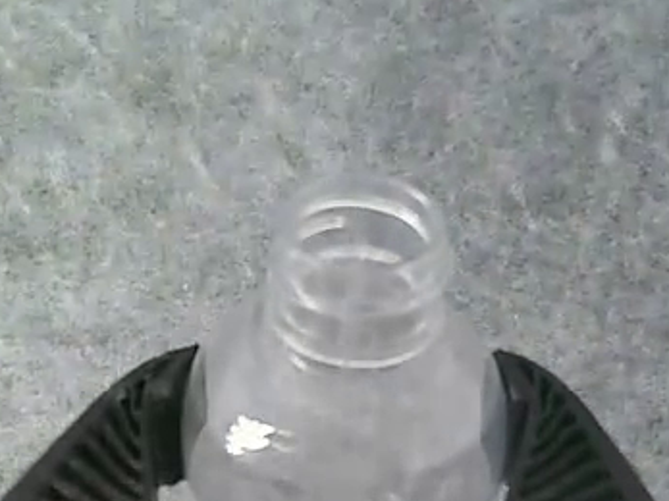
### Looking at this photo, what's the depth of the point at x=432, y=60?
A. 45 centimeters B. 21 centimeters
B

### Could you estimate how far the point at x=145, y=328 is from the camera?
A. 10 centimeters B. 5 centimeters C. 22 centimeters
C

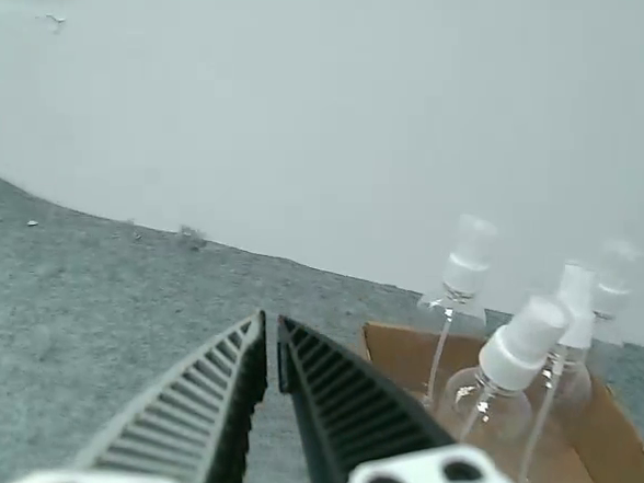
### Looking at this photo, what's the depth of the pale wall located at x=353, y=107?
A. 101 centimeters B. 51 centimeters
B

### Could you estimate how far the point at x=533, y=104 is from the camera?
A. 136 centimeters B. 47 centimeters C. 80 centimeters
B

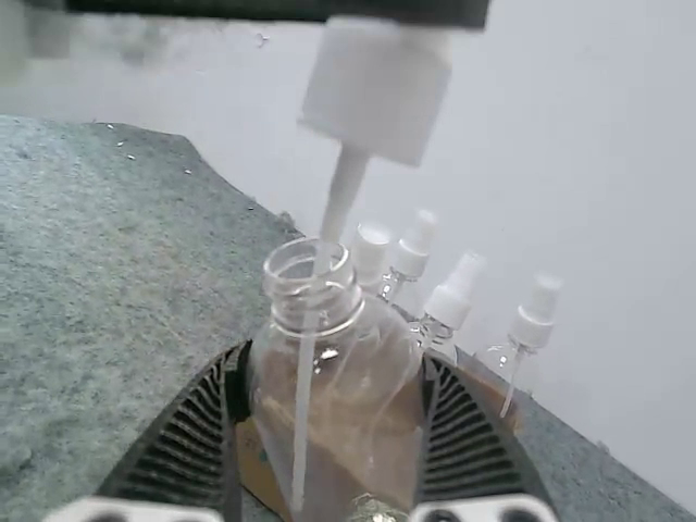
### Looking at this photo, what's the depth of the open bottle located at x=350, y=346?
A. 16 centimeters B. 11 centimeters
B

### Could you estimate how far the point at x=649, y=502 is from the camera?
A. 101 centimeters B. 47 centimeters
B

